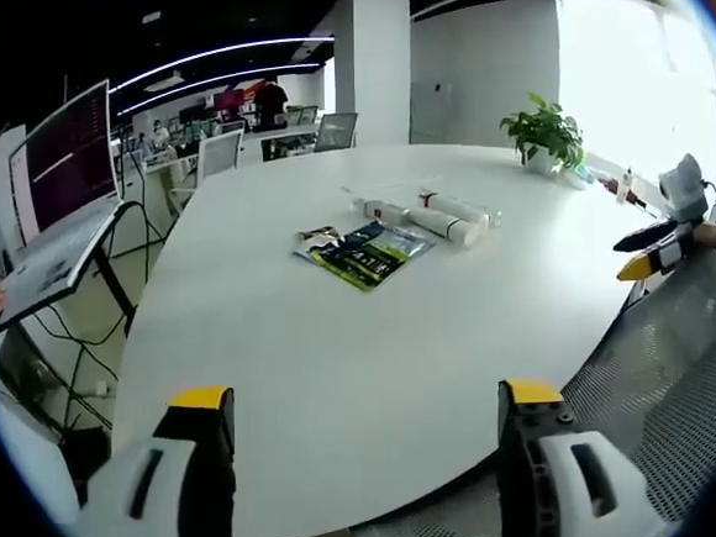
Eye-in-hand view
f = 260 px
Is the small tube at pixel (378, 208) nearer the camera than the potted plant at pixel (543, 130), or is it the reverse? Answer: Pretty sure it's the small tube.
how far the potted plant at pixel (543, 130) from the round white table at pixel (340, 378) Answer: About 44.1 inches, straight-line.
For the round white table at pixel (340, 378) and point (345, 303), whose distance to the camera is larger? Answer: The farther one is point (345, 303).
